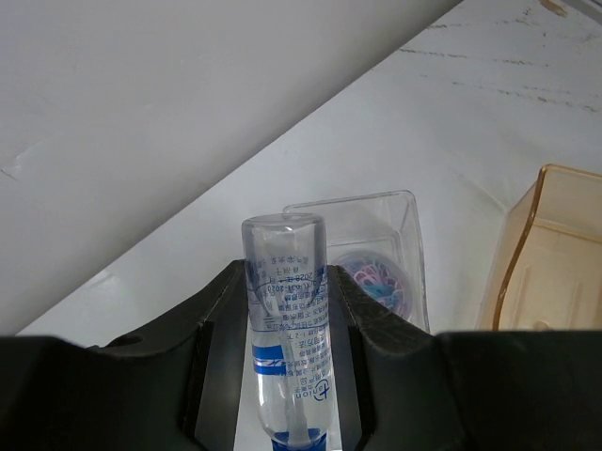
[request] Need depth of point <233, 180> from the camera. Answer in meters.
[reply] 0.312 m.
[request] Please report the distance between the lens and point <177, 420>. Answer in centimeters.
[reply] 6.6 cm.
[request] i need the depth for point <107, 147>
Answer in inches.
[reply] 9.7 in.
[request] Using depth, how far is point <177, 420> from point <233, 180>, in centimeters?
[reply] 26.0 cm.
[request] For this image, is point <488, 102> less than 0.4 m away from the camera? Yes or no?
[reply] Yes.
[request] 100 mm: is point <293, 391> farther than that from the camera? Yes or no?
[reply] Yes.
